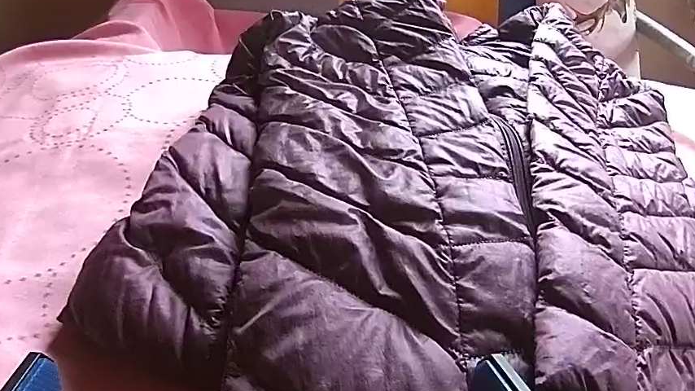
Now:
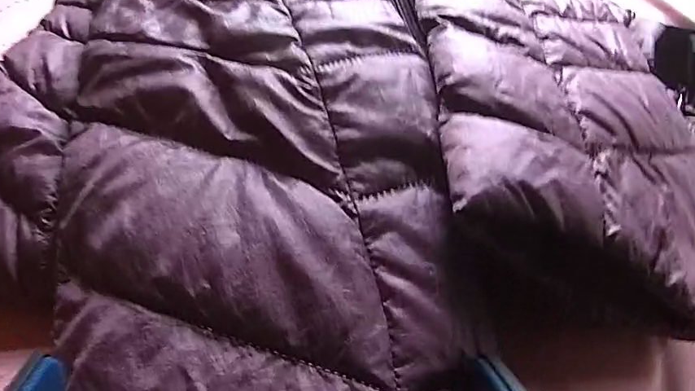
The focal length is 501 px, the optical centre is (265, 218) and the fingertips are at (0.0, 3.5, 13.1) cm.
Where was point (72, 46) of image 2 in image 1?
[238, 159]
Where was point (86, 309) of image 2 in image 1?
out of view
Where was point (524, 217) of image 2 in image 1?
out of view
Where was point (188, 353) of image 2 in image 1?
out of view
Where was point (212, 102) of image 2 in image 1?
[371, 259]
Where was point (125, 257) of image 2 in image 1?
[296, 372]
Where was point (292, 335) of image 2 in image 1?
out of view
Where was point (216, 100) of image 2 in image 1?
[373, 258]
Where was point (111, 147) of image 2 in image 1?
[288, 278]
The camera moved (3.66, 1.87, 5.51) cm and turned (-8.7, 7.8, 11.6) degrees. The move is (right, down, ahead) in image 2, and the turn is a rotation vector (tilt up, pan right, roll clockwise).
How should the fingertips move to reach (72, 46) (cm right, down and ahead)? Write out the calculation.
Match in image 1: (238, 159)
Lens distortion: too large to triangulate
Depth by eye ~ 25.8 cm
Right of the camera ~ -11.0 cm
Down from the camera ~ -9.8 cm
Offset = (right, down, depth) - fingertips = (-11.0, -9.8, 25.8) - (0.0, 3.5, 13.1) = (-11.0, -13.3, 12.7) cm
Between the fingers? no
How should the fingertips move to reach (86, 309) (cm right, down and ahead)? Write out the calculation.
Match in image 1: out of view, so can't triangulate
Depth by eye ~ 14.6 cm
Right of the camera ~ -5.5 cm
Down from the camera ~ 2.8 cm
Offset = (right, down, depth) - fingertips = (-5.5, 2.8, 14.6) - (0.0, 3.5, 13.1) = (-5.5, -0.7, 1.5) cm
Between the fingers? no
